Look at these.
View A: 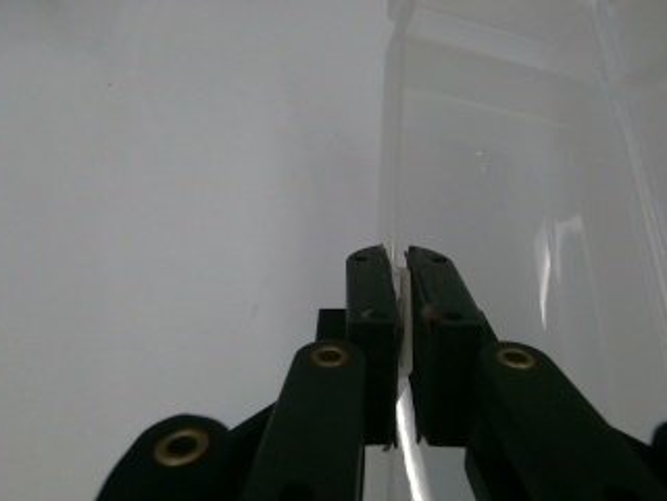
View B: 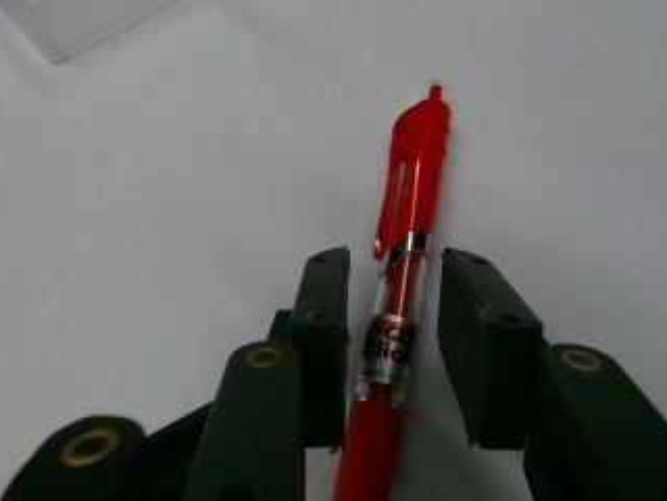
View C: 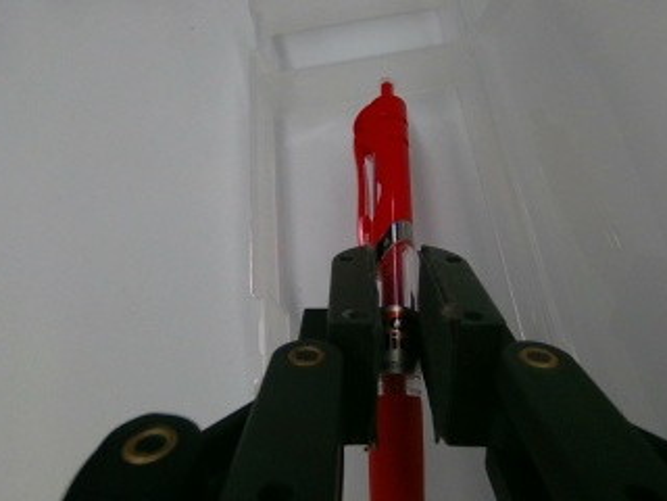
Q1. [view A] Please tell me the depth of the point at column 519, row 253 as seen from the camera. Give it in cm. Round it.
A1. About 12 cm.

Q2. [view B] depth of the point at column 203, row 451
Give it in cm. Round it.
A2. About 5 cm.

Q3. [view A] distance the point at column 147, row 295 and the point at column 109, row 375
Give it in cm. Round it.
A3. About 3 cm.

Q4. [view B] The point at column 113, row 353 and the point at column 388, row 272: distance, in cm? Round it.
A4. About 7 cm.

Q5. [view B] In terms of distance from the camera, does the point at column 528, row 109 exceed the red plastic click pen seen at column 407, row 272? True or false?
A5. True.

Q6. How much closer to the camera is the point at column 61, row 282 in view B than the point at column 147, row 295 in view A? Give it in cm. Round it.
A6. 4 cm.

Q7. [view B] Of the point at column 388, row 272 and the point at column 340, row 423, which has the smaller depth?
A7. The point at column 340, row 423.

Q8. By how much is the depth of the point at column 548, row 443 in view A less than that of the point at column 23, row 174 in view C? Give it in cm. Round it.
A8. 13 cm.

